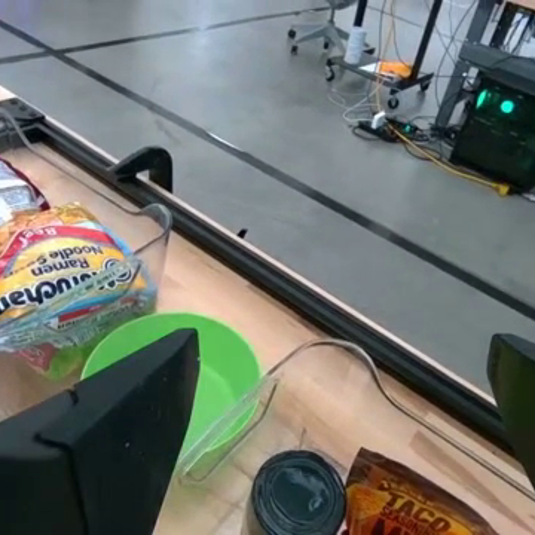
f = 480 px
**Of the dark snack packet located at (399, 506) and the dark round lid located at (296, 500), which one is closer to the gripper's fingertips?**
the dark round lid

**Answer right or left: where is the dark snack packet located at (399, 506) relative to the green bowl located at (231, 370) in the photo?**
right

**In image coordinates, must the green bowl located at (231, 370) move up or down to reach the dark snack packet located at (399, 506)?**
down

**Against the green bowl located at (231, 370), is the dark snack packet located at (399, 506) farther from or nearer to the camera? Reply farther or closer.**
closer

